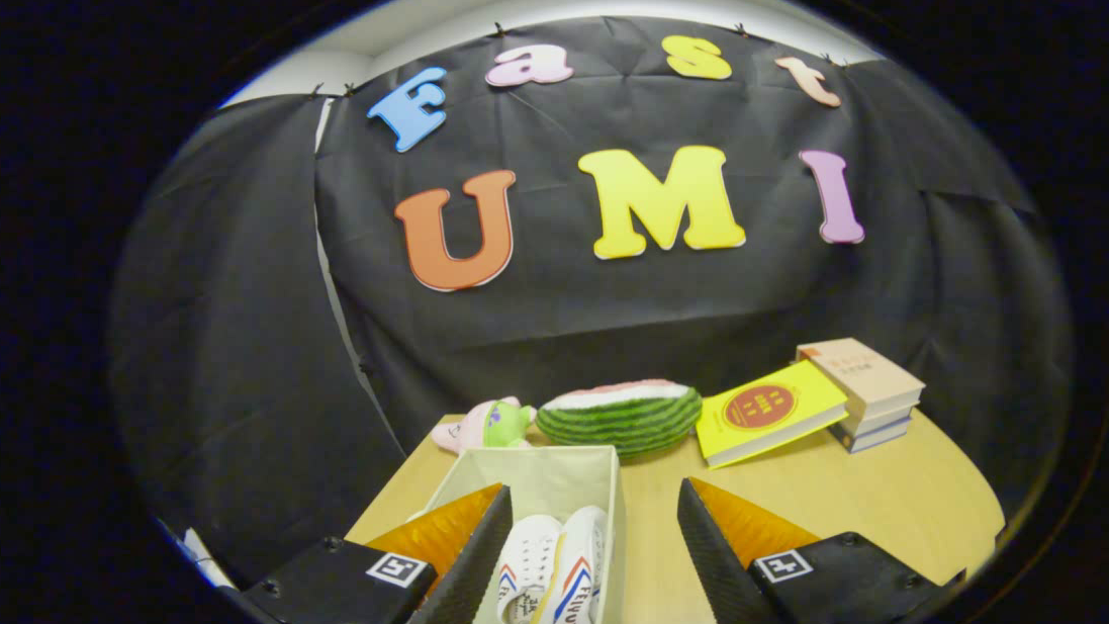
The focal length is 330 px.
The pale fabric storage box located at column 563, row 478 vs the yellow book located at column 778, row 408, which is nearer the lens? Pretty sure it's the pale fabric storage box.
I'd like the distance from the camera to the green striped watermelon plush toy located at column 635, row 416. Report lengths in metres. Around 0.496 m.
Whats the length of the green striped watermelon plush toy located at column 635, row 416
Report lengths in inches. 11.0 in, roughly.
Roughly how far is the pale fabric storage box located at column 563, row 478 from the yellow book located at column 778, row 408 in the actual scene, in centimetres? Roughly 39.8 cm in a straight line.
